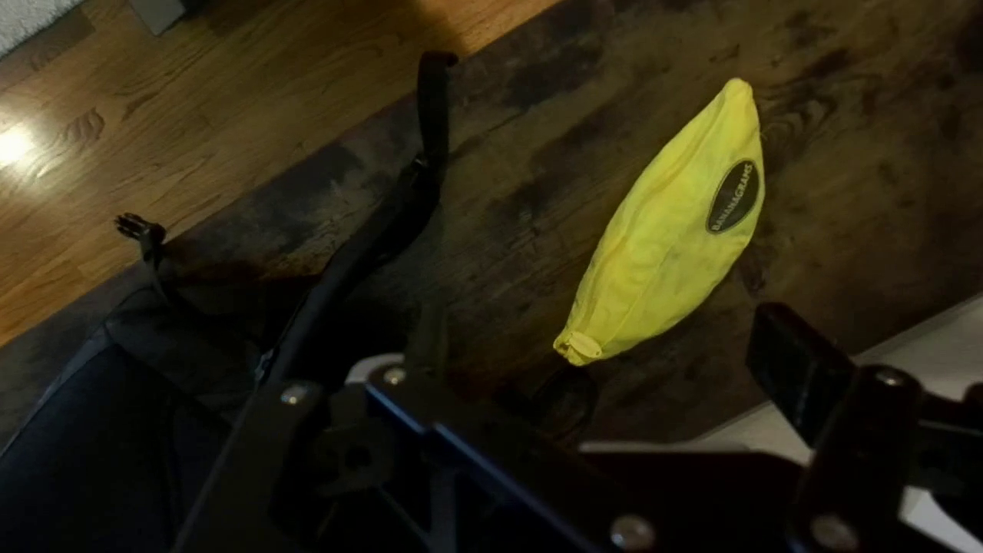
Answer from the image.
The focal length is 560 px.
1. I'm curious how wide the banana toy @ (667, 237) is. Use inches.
3.4 inches
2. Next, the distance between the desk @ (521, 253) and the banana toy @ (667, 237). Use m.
0.108 metres
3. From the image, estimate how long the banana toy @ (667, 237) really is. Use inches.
7.8 inches
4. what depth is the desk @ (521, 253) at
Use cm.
42.2 centimetres
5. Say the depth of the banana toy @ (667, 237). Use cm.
36.7 centimetres
